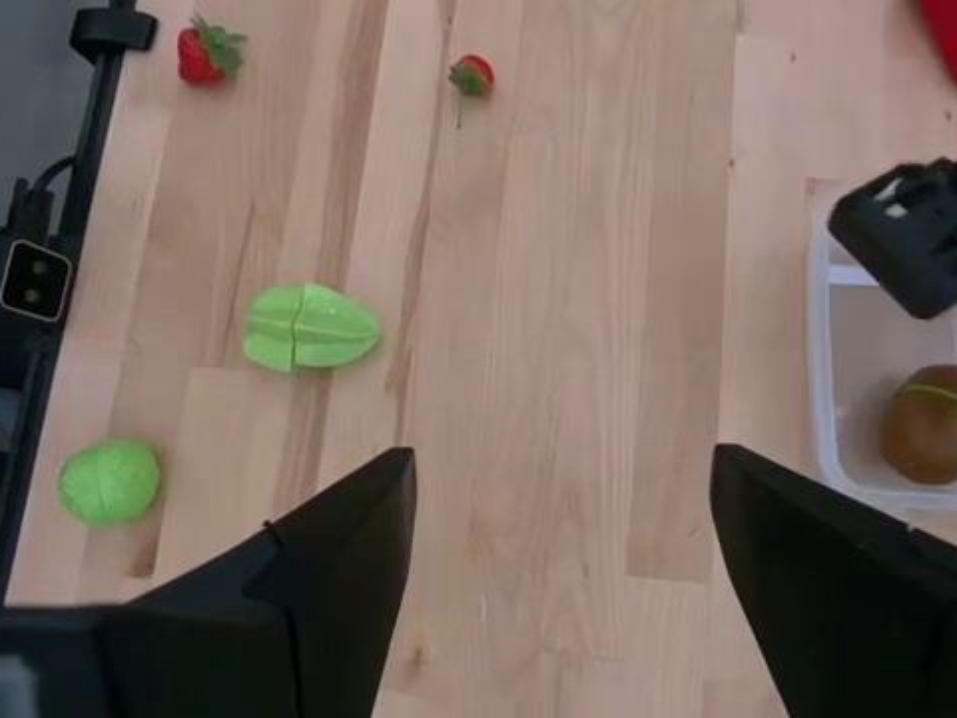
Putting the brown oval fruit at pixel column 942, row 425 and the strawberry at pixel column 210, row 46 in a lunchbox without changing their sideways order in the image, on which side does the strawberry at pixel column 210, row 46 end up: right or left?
left
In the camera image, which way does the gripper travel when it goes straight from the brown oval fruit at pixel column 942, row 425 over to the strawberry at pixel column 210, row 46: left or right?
left
